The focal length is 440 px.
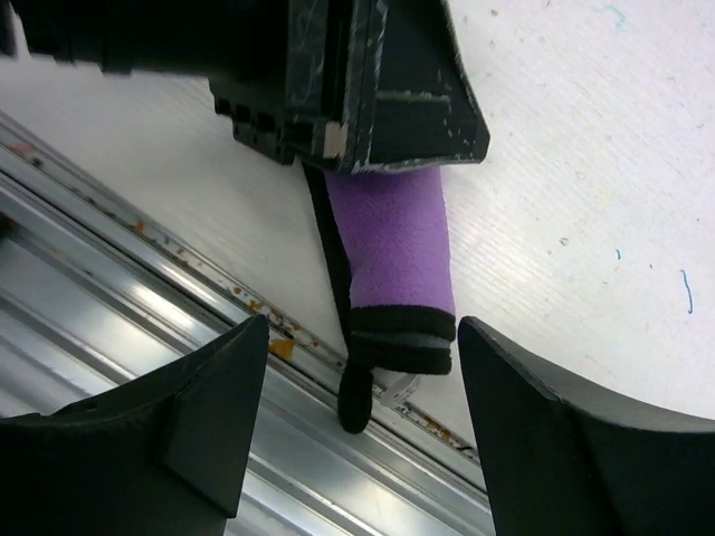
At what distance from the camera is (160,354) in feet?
0.693

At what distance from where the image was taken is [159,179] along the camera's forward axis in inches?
8.35

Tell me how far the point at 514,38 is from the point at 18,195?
25.6 centimetres

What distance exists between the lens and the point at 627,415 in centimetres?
6.7

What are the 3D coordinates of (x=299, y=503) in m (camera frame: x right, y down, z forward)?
(-0.033, 0.113, 0.217)

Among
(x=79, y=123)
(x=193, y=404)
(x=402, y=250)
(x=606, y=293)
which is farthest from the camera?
(x=606, y=293)

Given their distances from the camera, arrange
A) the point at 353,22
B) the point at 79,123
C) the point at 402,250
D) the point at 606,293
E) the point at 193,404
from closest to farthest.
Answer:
the point at 193,404 < the point at 353,22 < the point at 402,250 < the point at 79,123 < the point at 606,293

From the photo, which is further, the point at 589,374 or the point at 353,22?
the point at 589,374

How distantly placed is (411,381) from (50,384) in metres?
0.174

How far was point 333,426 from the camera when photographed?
0.716ft

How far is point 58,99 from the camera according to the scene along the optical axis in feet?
0.682

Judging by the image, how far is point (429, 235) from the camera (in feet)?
0.610

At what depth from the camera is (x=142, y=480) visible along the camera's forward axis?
0.219 ft

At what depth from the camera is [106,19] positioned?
0.313ft

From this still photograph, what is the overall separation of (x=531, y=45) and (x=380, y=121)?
13.4cm

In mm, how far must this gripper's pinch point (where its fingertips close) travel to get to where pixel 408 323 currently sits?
29

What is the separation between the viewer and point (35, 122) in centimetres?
20.7

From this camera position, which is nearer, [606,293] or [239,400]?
[239,400]

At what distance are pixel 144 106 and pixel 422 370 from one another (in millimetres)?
180

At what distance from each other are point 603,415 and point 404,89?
11.6 centimetres

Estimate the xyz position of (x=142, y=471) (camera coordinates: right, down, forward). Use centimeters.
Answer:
(-3.4, 3.0, 6.7)

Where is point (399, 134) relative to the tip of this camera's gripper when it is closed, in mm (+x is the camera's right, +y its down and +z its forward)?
(13, -66, 1)

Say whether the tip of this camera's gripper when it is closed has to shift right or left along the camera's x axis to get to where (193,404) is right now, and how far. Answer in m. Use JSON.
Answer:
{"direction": "left", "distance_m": 0.032}

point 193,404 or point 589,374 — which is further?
point 589,374

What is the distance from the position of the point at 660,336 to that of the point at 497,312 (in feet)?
0.302

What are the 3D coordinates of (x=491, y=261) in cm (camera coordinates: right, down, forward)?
(6.4, -0.7, 22.6)

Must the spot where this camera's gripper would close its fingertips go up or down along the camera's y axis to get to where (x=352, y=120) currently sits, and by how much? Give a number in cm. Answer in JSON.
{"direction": "up", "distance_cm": 6.1}
